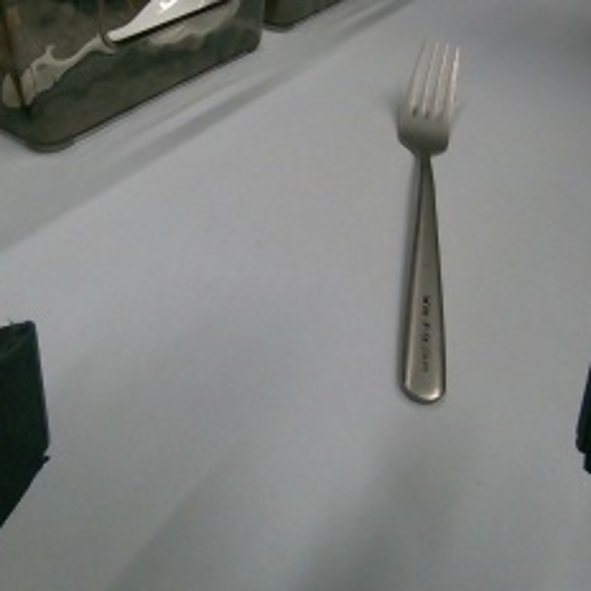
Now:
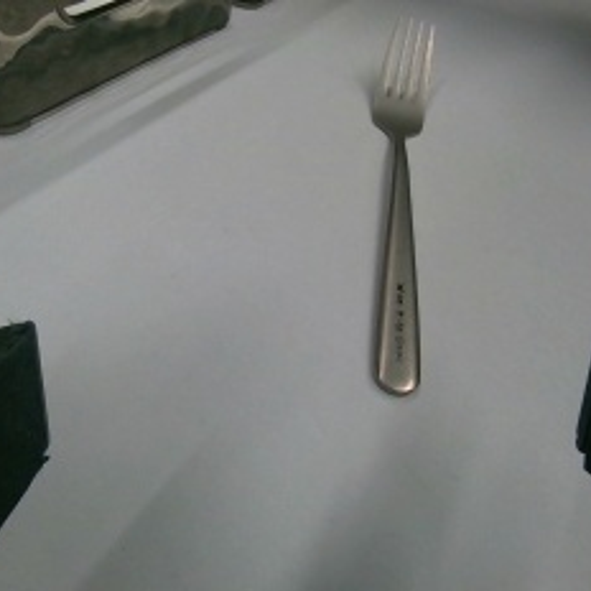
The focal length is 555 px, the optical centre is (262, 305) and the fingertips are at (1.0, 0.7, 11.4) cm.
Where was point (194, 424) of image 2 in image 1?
[227, 427]
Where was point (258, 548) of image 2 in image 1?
[288, 546]
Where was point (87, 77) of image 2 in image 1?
[127, 98]
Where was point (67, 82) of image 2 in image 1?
[108, 103]
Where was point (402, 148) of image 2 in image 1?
[427, 165]
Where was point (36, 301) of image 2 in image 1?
[77, 309]
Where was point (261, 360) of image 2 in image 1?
[291, 367]
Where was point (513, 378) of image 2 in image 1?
[536, 388]
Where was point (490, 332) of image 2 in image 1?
[514, 343]
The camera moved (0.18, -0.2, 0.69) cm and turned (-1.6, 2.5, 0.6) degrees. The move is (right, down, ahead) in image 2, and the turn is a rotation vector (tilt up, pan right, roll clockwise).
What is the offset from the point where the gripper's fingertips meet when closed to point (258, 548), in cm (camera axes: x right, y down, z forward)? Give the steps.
In image 1: (288, 546)
Lens distortion: small
Without the rotation = (288, 546) rotated by (1.6, -2.5, -0.6) degrees = (266, 527)
Disparity in y = 527 - 548 = -21 px
Pixels from centre = 527 - 305 = 222 px
Depth = (focal length × move down - pixels from centre × move ahead) / disparity = (555 × (-0.2) - 222 × 0.69) / (-21) = (-111 - 153.18) / (-21) = -264.18 / (-21) = 12.6 cm
Right of the camera = (x - centre x) × depth / focal length = (258 - 262) × 12.6 / 555 = -0.1 cm
Down from the camera = (y - centre y) × depth / focal length = (548 - 305) × 12.6 / 555 = 5.5 cm
Offset = (right, down, depth) - fingertips = (-0.1, 5.5, 12.6) - (1.0, 0.7, 11.4) = (-1.1, 4.8, 1.2) cm
Between the fingers? no
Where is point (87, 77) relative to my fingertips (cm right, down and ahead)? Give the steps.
In image 1: (127, 98)
Lens distortion: small
Without the rotation = (127, 98) rotated by (1.6, -2.5, -0.6) degrees = (97, 79)
Disparity in x = 97 - 87 = 10 px
Pixels from centre = 97 - 262 = -165 px
Depth = (focal length × move right - pixels from centre × move ahead) / disparity = (555 × 0.18 - (-165) × 0.69) / 10 = (99.9 - (-113.85)) / 10 = 213.75 / 10 = 21.4 cm
Right of the camera = (x - centre x) × depth / focal length = (87 - 262) × 21.4 / 555 = -6.7 cm
Down from the camera = (y - centre y) × depth / focal length = (77 - 305) × 21.4 / 555 = -8.8 cm
Offset = (right, down, depth) - fingertips = (-6.7, -8.8, 21.4) - (1.0, 0.7, 11.4) = (-7.7, -9.5, 10.0) cm
Between the fingers? no
